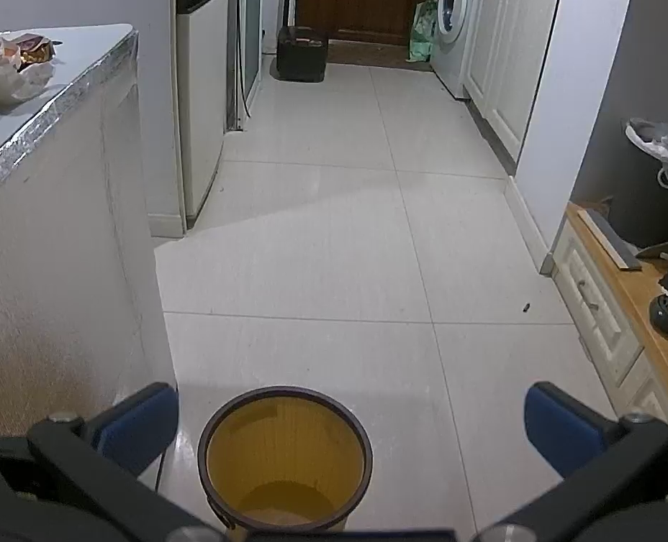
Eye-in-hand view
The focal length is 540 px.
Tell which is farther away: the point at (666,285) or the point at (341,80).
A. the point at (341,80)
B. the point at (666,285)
A.

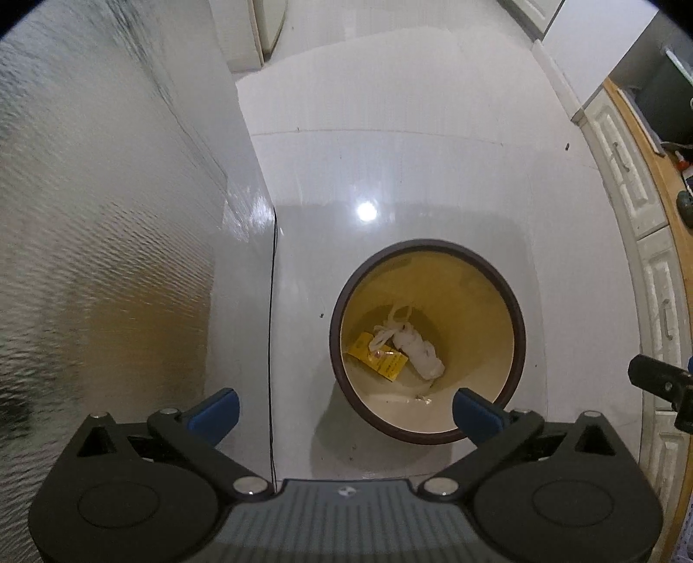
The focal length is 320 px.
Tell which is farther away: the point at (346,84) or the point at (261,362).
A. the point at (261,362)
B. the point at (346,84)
B.

